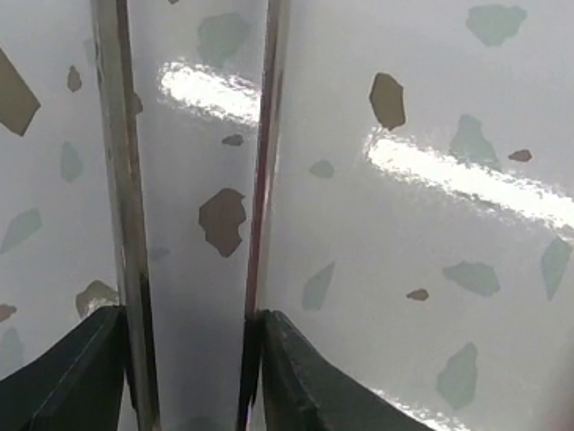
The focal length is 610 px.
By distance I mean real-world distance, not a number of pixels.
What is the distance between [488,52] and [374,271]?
6.0 centimetres

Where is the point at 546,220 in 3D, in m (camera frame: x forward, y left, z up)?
(0.156, -0.063, -0.001)

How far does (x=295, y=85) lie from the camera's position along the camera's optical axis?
0.153m

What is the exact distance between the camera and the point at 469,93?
0.503 feet

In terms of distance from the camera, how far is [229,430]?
0.523ft

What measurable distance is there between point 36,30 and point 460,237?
119 mm

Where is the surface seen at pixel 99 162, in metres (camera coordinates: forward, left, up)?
(0.154, 0.048, 0.014)

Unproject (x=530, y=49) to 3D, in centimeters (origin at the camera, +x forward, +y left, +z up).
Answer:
(15.3, -5.8, 4.0)

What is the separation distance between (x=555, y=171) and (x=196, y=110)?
0.292ft

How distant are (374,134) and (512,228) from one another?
4.1 cm

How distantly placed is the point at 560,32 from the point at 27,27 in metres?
0.132

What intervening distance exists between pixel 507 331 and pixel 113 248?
102 millimetres

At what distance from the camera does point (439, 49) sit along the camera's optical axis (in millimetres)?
153

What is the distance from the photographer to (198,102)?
0.153 metres

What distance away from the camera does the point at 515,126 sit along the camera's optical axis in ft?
0.506

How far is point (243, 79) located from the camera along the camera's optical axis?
153mm

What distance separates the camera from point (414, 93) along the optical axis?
15.3 centimetres

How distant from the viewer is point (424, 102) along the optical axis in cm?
15.4
